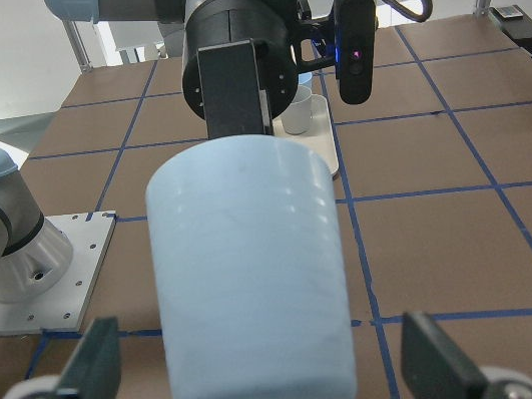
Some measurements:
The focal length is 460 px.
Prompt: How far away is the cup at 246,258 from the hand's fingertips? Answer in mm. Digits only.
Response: 30

